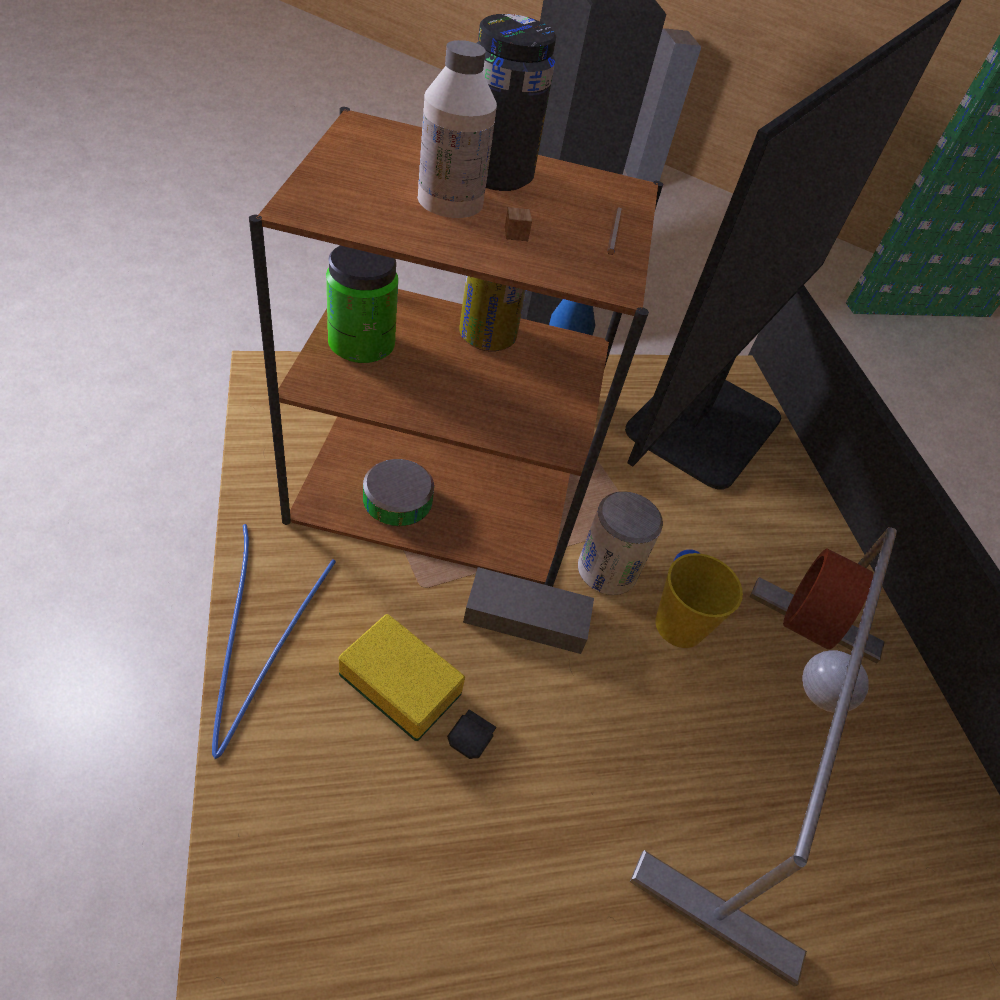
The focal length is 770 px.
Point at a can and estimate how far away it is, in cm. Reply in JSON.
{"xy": [398, 492], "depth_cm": 91.7}
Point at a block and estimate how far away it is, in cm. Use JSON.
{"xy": [518, 224], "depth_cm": 64.6}
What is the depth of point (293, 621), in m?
0.83
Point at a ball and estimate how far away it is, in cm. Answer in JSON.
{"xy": [831, 680], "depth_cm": 69.7}
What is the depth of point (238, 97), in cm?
314.4
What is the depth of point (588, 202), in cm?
71.8
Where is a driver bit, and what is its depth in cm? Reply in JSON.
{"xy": [614, 231], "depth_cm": 67.9}
